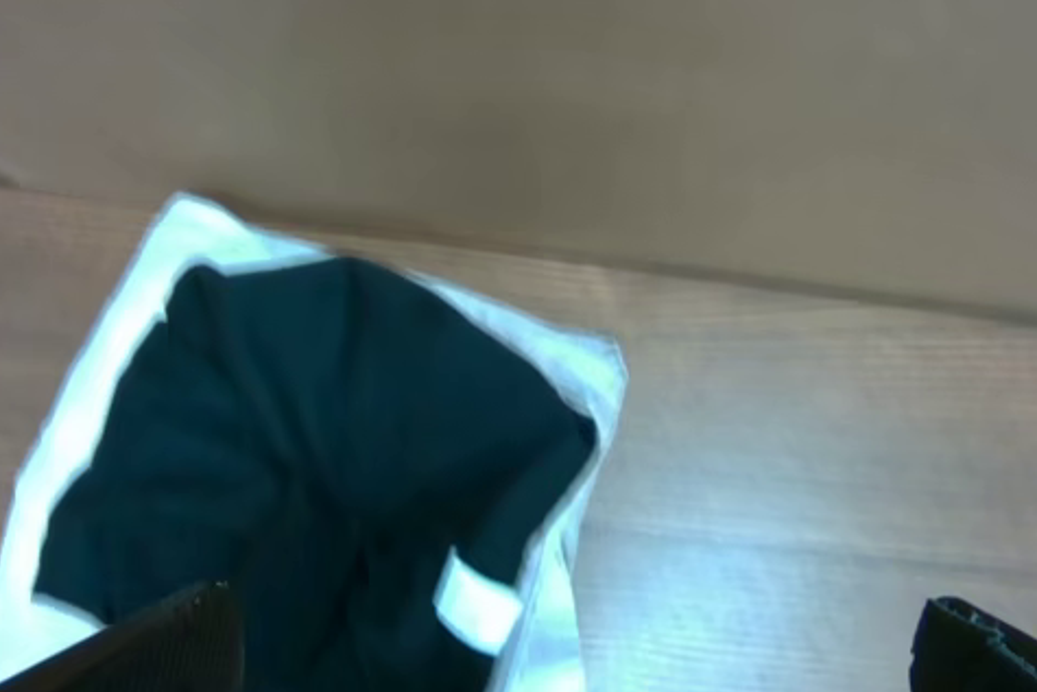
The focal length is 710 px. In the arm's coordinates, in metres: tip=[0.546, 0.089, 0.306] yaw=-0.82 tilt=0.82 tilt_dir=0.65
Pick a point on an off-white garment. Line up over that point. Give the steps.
Off-white garment: pixel (531, 690)
Spot straight below the gripper: (516, 634)
Gap right in the picture ≈ 0.009 m
Gap up in the picture ≈ -0.027 m
Picture right, in the arm's axes = (cos(yaw), sin(yaw)) = (cos(-0.82), sin(-0.82)) = (0.682, -0.731)
Picture up, in the arm's axes = (-sin(yaw), cos(yaw)) = (0.731, 0.682)
Move = gap right * picture right + gap up * picture up = 0.009 * (0.682, -0.731) + (-0.027) * (0.731, 0.682) = (-0.014, -0.025) m
Goal = tip + move = (0.546, 0.089) + (-0.014, -0.025) = (0.532, 0.064) m
Length of the move = sqrt((-0.014)^2 + (-0.025)^2) = 0.029 m
Lined up before moving (within 0.02 m)? 0.029 >= 0.02, so no
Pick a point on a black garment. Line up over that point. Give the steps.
Black garment: pixel (339, 439)
Spot straight below the gripper: (516, 634)
Gap right in the picture ≈ -0.081 m
Gap up in the picture ≈ 0.079 m
Picture right, in the arm's axes = (cos(yaw), sin(yaw)) = (cos(-0.82), sin(-0.82)) = (0.682, -0.731)
Picture up, in the arm's axes = (-sin(yaw), cos(yaw)) = (0.731, 0.682)
Move = gap right * picture right + gap up * picture up = -0.081 * (0.682, -0.731) + 0.079 * (0.731, 0.682) = (0.003, 0.113) m
Goal = tip + move = (0.546, 0.089) + (0.003, 0.113) = (0.549, 0.202) m
Length of the move = sqrt(0.003^2 + 0.113^2) = 0.113 m
Lined up before moving (within 0.02 m)? 0.113 >= 0.02, so no
